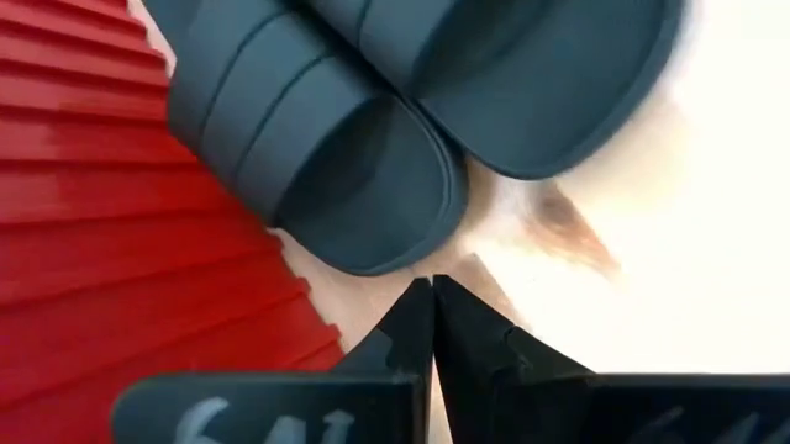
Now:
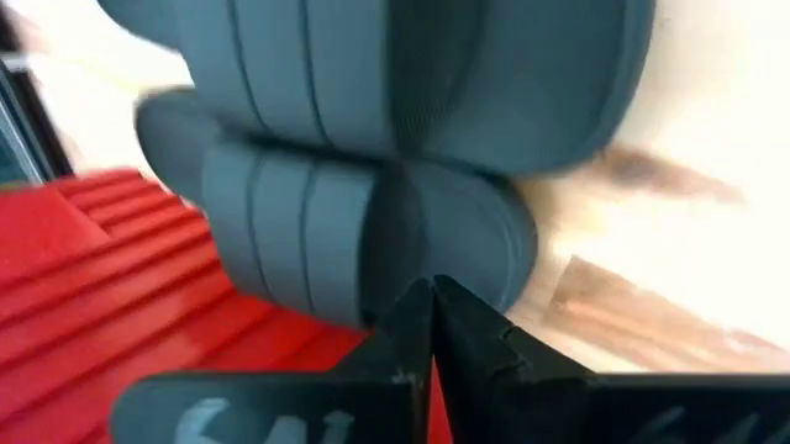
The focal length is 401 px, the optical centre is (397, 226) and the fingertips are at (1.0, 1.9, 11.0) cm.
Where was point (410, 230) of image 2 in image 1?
[363, 159]
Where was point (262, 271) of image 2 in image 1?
[208, 117]
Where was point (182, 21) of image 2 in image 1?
out of view
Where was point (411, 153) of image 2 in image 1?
[410, 95]
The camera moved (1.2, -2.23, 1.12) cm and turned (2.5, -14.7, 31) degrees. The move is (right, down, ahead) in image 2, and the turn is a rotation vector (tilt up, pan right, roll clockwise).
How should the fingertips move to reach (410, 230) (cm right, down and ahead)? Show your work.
Match in image 1: (363, 159)
Lens distortion: small
Corrected for the turn = (363, 159) rotated by (-2.5, 14.7, -31) degrees = (436, 176)
Shift in y = 176 - 230 = -54 px
Pixels from centre = 176 - 226 = -50 px
Depth = (focal length * move down - pixels from centre * move ahead) / shift = (401 * (-2.23) - (-50) * 1.12) / (-54) = (-894.23 - (-56)) / (-54) = -838.23 / (-54) = 15.5 cm
Right of the camera = (x - centre x) * depth / focal length = (410 - 397) * 15.5 / 401 = 0.5 cm
Down from the camera = (y - centre y) * depth / focal length = (230 - 226) * 15.5 / 401 = 0.2 cm
Offset = (right, down, depth) - fingertips = (0.5, 0.2, 15.5) - (1.0, 1.9, 11.0) = (-0.5, -1.7, 4.5) cm
Between the fingers? no
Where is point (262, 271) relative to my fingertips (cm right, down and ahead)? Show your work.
Match in image 1: (208, 117)
Lens distortion: small
Corrected for the turn = (208, 117) rotated by (-2.5, 14.7, -31) degrees = (298, 220)
Shift in y = 220 - 271 = -51 px
Pixels from centre = 220 - 226 = -6 px
Depth = (focal length * move down - pixels from centre * move ahead) / shift = (401 * (-2.23) - (-6) * 1.12) / (-51) = (-894.23 - (-6.72)) / (-51) = -887.51 / (-51) = 17.4 cm
Right of the camera = (x - centre x) * depth / focal length = (262 - 397) * 17.4 / 401 = -5.9 cm
Down from the camera = (y - centre y) * depth / focal length = (271 - 226) * 17.4 / 401 = 2.0 cm
Offset = (right, down, depth) - fingertips = (-5.9, 2.0, 17.4) - (1.0, 1.9, 11.0) = (-6.9, 0.1, 6.4) cm
Between the fingers? no
